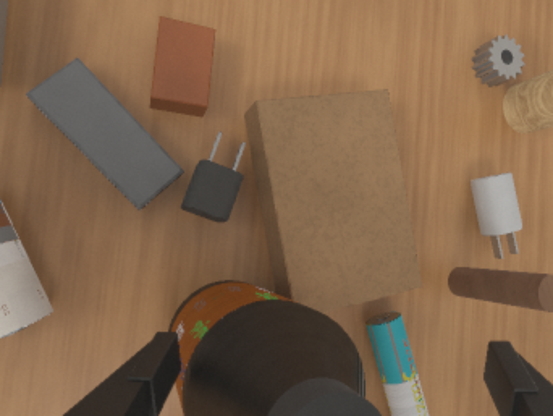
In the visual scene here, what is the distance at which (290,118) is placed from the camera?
242 mm

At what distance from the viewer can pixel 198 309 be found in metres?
0.21

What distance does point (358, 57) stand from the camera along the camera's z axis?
0.944ft

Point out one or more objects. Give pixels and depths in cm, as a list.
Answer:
- cylinder (510, 287): 24.3 cm
- bottle (269, 386): 13.2 cm
- plug (214, 188): 23.2 cm
- battery (400, 376): 26.0 cm

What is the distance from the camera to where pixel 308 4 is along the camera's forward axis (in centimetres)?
28.1

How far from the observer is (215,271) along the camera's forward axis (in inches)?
10.13
